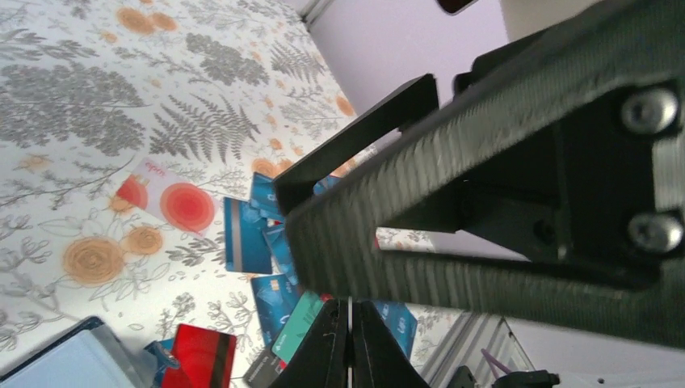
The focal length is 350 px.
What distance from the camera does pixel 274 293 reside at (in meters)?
0.365

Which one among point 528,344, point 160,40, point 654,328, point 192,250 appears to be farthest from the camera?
point 528,344

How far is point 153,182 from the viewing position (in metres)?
0.333

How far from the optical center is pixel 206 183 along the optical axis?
0.374m

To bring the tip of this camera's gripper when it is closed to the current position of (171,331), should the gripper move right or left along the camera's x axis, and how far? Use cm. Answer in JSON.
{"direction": "left", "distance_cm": 14.1}

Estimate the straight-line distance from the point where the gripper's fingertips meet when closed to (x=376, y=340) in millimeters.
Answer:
28

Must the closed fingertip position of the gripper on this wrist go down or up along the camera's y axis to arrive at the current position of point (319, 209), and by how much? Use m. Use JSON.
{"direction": "up", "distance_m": 0.032}

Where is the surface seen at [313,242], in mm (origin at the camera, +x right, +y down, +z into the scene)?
(-5, 9, 61)

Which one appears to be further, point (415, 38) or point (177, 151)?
point (415, 38)

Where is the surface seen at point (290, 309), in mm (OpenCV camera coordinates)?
(-57, 122, 368)

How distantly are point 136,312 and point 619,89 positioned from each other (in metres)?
0.317

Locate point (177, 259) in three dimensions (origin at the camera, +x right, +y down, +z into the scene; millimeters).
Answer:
(-150, 59, 313)

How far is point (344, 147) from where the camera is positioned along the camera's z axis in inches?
5.08

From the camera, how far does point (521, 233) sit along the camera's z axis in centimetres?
11.5

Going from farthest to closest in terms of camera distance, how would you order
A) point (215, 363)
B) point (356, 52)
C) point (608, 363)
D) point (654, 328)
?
point (356, 52) → point (608, 363) → point (215, 363) → point (654, 328)

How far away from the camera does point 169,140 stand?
0.369 meters

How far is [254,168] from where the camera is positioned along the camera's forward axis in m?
0.433

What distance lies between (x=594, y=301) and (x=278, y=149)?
45.0 centimetres

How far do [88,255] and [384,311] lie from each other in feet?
1.095

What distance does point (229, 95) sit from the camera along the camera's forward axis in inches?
18.46

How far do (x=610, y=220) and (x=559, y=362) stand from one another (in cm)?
73.9

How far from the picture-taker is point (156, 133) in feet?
1.187

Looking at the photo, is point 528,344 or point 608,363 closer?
point 608,363

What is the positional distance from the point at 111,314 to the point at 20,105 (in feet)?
0.627

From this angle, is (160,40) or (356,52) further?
(356,52)

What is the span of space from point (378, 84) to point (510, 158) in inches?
26.21

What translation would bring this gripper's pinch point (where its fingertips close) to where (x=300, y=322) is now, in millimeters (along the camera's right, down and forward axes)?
(-48, 102, 271)
